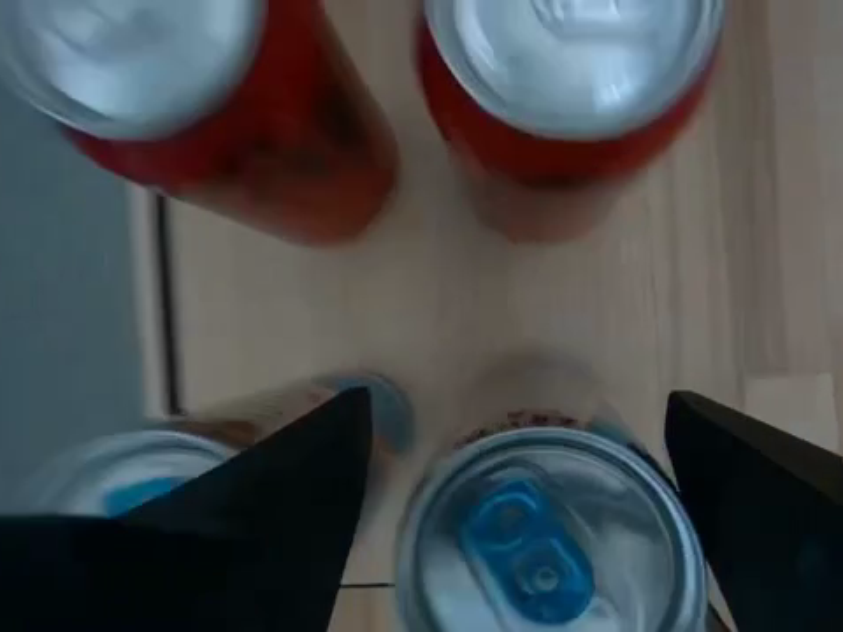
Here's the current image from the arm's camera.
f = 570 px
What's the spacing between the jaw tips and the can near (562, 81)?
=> Around 6.3 centimetres
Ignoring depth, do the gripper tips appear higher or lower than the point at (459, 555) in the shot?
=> Higher
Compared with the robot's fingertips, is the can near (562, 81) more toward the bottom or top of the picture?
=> Top
